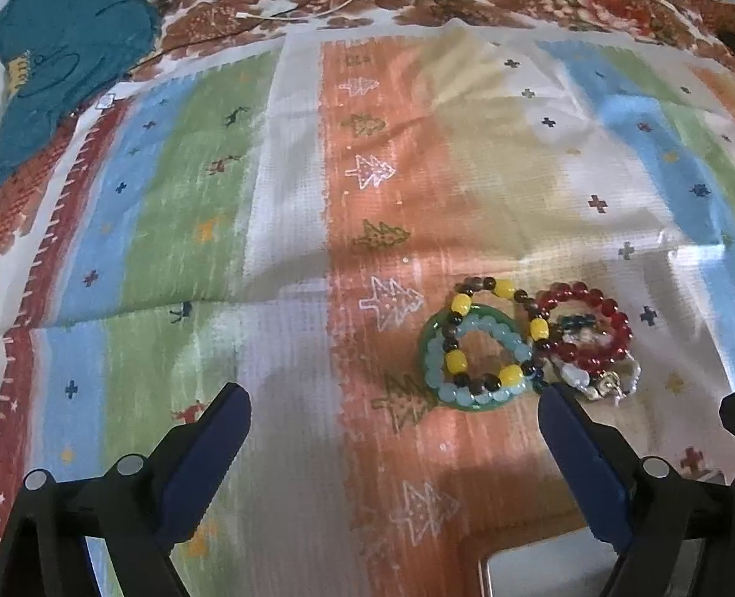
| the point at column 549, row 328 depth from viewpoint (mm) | 240 |
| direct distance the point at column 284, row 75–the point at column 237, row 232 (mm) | 243 |
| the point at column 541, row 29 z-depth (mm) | 454 |
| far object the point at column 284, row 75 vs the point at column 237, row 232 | point at column 284, row 75 |
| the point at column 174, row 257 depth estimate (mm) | 289 |
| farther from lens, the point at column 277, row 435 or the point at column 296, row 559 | point at column 277, row 435 |
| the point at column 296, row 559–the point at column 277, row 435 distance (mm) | 77 |
